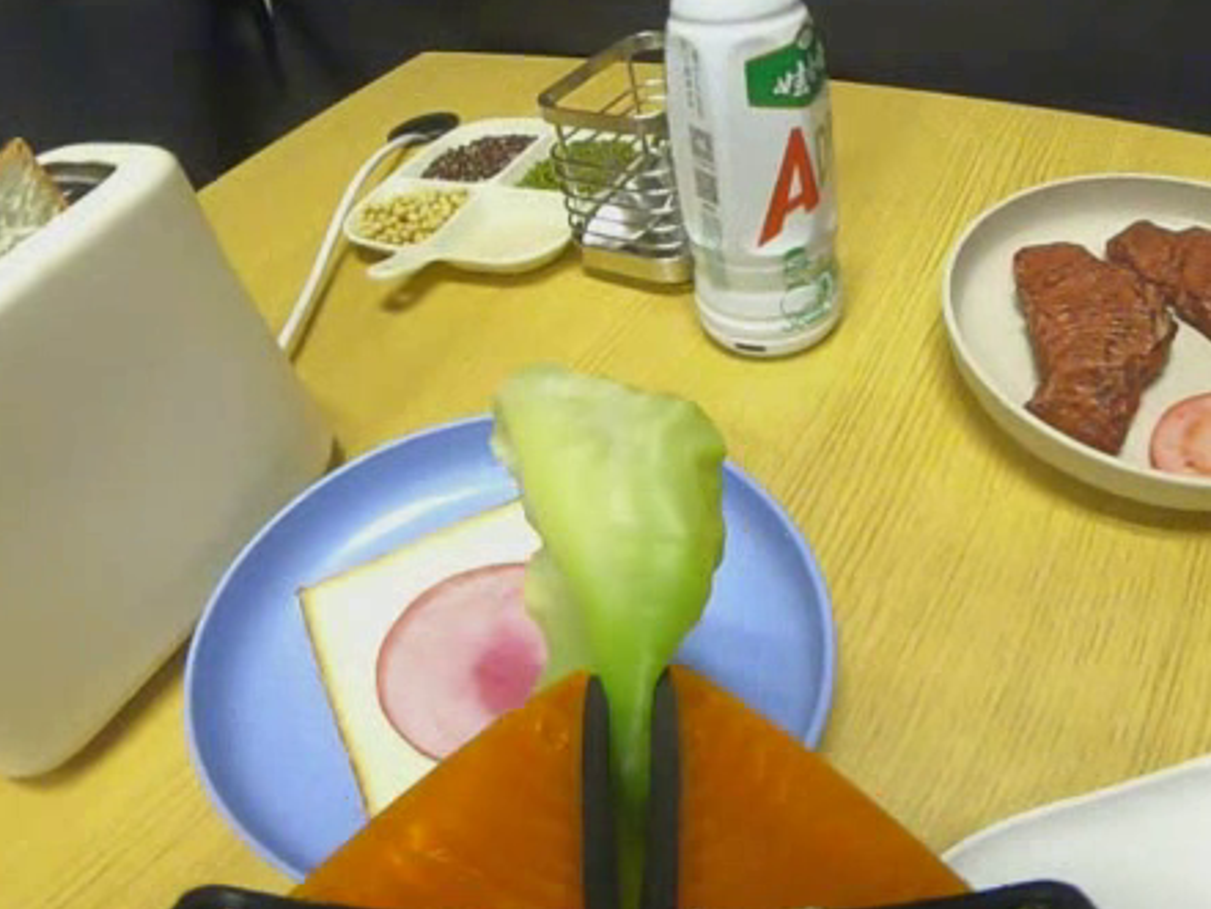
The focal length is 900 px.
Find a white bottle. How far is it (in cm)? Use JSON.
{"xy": [740, 39], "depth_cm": 28.6}
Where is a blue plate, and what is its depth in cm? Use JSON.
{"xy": [264, 740], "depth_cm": 24.1}
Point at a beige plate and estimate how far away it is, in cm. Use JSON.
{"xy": [1069, 212], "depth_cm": 39.1}
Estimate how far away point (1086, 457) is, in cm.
26.5
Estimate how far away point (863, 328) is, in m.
0.39
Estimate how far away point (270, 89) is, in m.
1.00
